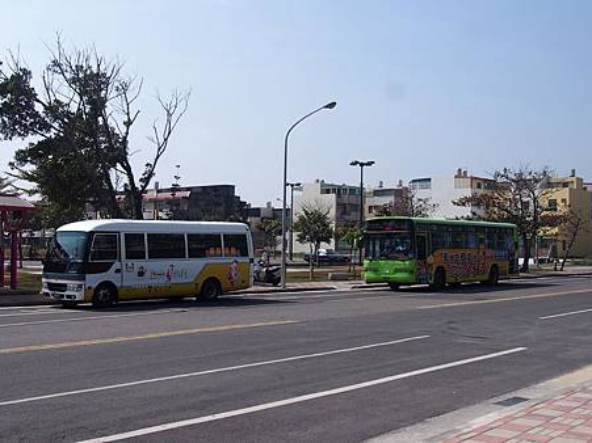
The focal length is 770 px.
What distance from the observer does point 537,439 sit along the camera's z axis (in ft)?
23.2

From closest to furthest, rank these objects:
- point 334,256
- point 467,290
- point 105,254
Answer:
point 105,254 < point 467,290 < point 334,256

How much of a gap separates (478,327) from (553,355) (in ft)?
14.9

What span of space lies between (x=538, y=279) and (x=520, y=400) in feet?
136

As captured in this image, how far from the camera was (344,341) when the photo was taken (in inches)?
583

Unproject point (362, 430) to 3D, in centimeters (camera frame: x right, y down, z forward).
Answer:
(68, 213, 788)

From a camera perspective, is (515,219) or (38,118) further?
(515,219)

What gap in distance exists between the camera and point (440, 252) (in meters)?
33.9

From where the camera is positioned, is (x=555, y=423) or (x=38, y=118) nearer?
(x=555, y=423)

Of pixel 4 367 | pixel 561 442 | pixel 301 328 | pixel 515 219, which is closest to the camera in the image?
pixel 561 442

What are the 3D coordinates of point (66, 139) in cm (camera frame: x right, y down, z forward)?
(-1176, -420, 3929)

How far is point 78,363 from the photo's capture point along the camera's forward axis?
1138 cm

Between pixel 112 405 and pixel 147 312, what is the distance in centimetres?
1257

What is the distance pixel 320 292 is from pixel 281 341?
1834 centimetres

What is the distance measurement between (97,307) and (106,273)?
104cm

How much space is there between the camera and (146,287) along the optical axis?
2339 centimetres

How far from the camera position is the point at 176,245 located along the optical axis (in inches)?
961

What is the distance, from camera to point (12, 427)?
7.43 m

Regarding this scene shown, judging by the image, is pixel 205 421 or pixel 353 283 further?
pixel 353 283

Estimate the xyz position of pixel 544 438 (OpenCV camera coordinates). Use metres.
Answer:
(2.27, 1.99, 7.12)

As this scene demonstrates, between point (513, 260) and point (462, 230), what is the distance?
6.89 m

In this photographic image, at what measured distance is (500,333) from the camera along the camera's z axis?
1694cm

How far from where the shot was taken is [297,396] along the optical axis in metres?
9.43
